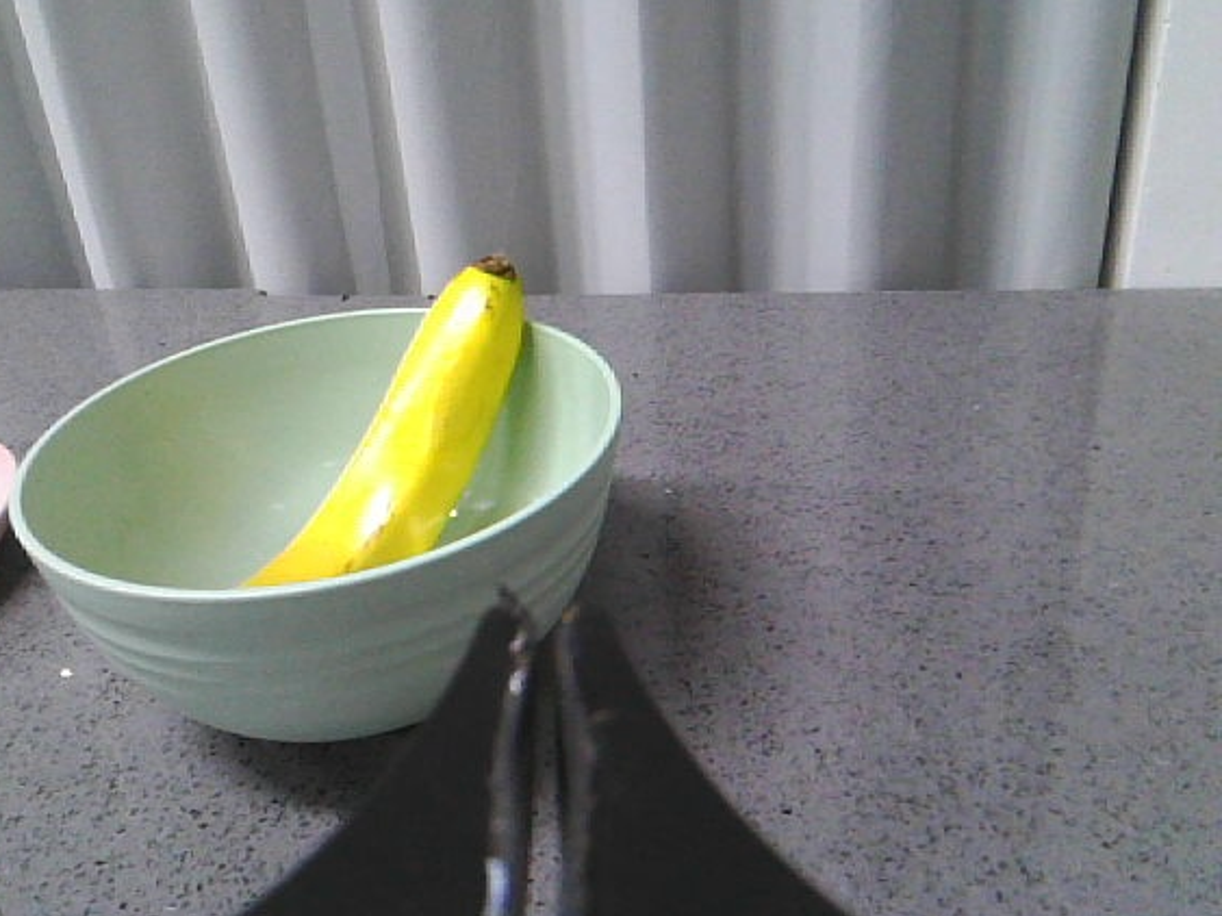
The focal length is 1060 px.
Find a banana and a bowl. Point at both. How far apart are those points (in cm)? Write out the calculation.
Banana: pixel (385, 511), depth ≈ 38.1 cm
Bowl: pixel (183, 476), depth ≈ 41.1 cm
Offset across the image ≈ 8.3 cm
Depth offset = 41.1 − 38.1 = 3.0 cm
Straight-line distance = √(offset across the image² + depth offset²) = √(8.3² + 3.0²) = 8.8 cm
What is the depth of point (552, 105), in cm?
68.9
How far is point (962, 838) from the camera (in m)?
0.30
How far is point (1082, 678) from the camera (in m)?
0.35
